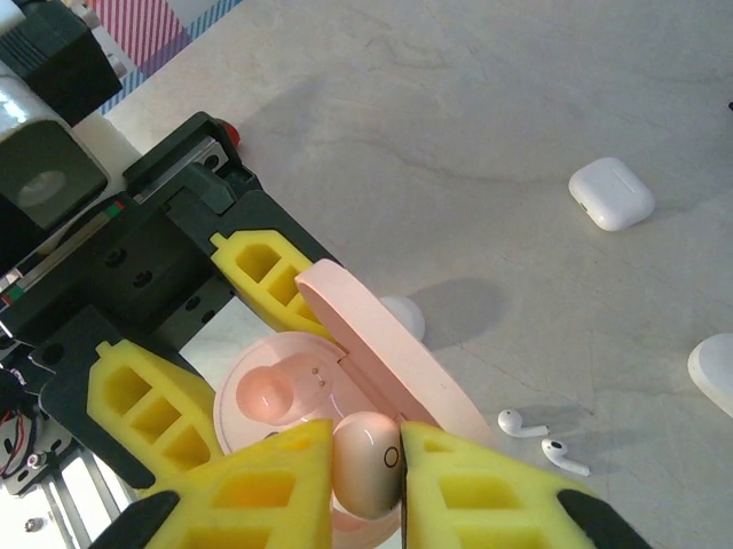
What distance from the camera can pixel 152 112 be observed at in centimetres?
55.2

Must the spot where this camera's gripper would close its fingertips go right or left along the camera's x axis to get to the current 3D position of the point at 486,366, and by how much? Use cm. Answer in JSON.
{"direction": "right", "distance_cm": 9.0}

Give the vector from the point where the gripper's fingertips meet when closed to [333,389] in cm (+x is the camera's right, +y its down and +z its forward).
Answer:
(-0.9, -0.5, 2.6)

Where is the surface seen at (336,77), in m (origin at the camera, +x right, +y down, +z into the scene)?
(-0.028, -0.220, 0.496)

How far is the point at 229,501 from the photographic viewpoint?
0.229 feet

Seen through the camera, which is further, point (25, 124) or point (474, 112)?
point (474, 112)

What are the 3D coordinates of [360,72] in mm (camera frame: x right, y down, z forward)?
(-1, -222, 489)

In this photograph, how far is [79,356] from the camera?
0.118m

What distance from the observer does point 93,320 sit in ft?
0.400

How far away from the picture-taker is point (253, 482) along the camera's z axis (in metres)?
0.071

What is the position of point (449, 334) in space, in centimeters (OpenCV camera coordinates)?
(6.8, 4.5, 34.7)

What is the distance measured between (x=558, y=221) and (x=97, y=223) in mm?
332

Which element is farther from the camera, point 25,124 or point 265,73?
point 265,73

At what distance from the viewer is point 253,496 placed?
0.072 metres

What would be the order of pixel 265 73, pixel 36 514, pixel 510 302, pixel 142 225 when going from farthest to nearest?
pixel 265 73 > pixel 36 514 > pixel 510 302 > pixel 142 225

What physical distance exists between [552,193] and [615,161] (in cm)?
5.1

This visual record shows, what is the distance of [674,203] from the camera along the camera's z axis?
34.5cm

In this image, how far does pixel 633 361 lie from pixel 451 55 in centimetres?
34.3

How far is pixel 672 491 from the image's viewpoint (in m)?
0.272

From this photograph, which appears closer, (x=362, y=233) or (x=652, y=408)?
(x=652, y=408)

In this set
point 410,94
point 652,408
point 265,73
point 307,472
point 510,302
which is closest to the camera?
point 307,472

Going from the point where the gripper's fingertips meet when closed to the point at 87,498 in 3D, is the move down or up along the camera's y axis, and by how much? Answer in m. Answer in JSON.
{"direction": "down", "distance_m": 0.146}

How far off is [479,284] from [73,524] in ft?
1.237

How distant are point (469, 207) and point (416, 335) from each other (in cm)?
12.5

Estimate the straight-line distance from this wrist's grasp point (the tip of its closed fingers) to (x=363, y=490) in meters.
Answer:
0.010

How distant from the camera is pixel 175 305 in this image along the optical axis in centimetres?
16.0
